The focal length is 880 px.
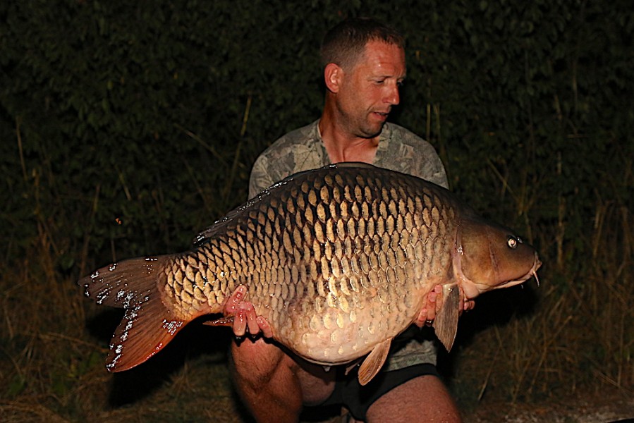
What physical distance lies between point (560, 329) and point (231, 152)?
1.53 m

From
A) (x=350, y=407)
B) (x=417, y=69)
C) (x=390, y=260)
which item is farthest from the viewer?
(x=417, y=69)

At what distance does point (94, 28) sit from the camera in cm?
349

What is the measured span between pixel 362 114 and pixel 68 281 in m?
1.72

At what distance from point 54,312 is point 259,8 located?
155 cm

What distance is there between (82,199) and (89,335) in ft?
1.88

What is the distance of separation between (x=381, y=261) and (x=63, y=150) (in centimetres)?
203

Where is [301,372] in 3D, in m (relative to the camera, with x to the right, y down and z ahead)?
(-0.05, 0.48, 2.63)

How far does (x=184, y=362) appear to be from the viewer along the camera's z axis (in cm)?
363

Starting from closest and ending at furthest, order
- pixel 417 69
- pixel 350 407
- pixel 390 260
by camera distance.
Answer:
pixel 390 260 → pixel 350 407 → pixel 417 69

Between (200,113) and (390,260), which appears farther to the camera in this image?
(200,113)

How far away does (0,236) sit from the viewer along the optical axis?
3838 mm

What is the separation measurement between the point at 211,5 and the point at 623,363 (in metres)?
2.19

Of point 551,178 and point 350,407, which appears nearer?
point 350,407

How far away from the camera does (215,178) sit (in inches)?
144

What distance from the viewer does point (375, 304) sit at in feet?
6.90

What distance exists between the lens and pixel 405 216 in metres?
2.12

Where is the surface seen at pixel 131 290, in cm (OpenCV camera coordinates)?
(-46, 19, 216)

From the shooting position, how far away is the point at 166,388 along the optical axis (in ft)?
11.6

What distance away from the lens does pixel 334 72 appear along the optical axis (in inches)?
110

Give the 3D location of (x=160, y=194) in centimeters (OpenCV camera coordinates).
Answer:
(-64, -7, 362)

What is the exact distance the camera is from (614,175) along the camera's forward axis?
376 cm

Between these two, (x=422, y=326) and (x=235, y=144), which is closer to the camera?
(x=422, y=326)
